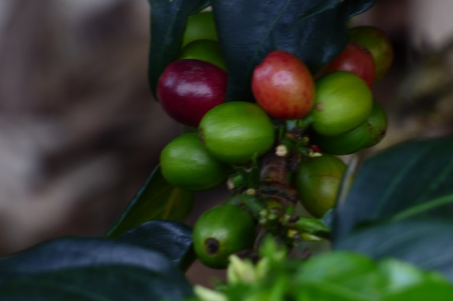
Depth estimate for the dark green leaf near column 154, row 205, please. Around 228 millimeters.
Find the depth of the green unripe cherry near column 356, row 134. Estimated at 208 millimeters.
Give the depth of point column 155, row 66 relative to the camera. Looks like 226 millimeters.
